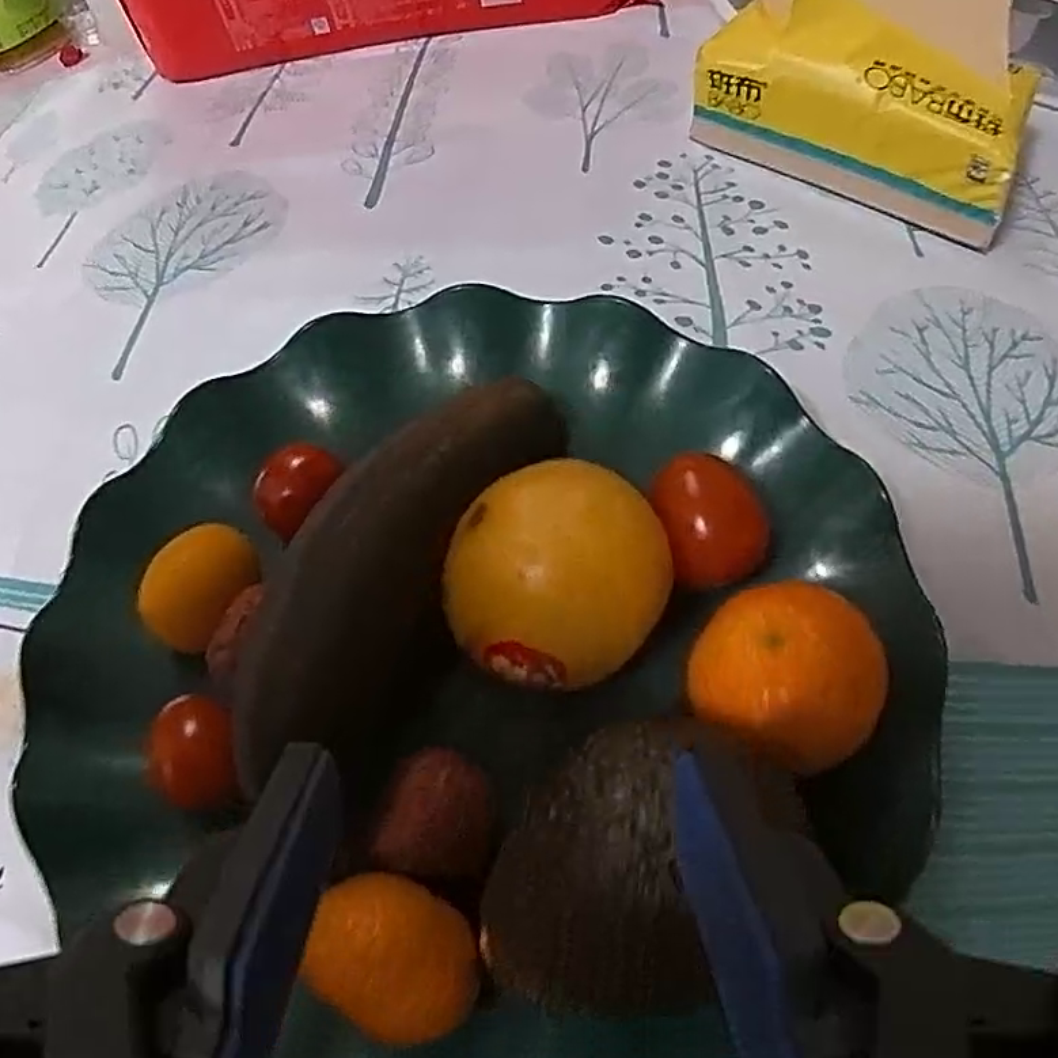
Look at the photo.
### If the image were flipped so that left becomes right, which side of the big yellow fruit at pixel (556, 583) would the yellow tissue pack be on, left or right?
left

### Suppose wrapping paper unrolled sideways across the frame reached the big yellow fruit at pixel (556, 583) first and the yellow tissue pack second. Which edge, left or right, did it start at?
left

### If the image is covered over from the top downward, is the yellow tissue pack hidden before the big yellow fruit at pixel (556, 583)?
yes

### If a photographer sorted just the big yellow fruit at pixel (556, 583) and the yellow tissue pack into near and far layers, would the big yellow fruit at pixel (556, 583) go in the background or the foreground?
the foreground

